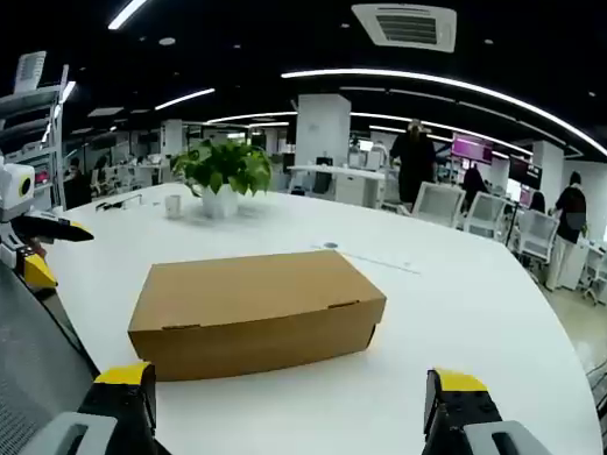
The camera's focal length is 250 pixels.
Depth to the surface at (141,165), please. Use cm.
~505.3 cm
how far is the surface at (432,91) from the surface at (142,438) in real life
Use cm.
~595.6 cm
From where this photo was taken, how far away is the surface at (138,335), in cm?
~18.8 cm
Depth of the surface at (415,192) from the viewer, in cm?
~272.7 cm
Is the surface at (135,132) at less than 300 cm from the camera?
no
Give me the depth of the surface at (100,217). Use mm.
~871 mm
